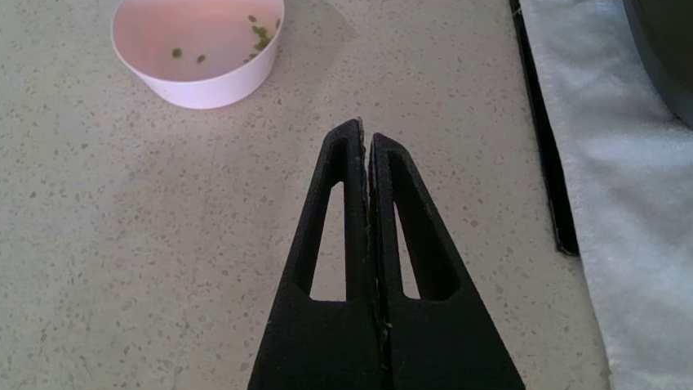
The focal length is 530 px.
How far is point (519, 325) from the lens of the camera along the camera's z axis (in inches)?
12.00

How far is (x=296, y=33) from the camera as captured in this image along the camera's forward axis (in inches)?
15.87

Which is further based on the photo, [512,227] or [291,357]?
[512,227]

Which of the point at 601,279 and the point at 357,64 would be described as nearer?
the point at 601,279

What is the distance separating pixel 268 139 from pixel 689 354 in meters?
0.270

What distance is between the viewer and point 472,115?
1.219 ft

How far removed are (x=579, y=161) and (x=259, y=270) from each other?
21.2 centimetres

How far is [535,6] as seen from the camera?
0.408 m

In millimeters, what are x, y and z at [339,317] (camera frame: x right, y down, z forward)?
(-1, 19, 84)

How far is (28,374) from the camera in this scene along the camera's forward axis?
284 millimetres

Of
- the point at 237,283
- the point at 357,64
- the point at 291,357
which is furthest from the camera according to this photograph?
the point at 357,64

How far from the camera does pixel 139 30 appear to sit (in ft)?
1.190

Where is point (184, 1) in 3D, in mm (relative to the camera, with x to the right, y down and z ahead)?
(-122, -145, 384)

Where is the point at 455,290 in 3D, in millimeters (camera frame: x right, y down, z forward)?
(18, 16, 91)

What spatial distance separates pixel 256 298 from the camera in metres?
0.305

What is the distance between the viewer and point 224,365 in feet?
0.946

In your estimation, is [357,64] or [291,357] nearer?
[291,357]

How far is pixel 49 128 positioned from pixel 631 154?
388 mm

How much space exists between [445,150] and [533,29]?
126 millimetres

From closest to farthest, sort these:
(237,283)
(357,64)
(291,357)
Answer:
(291,357) → (237,283) → (357,64)

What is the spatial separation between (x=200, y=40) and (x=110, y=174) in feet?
0.402

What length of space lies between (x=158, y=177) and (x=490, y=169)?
8.49 inches

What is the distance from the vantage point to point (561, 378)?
292 mm
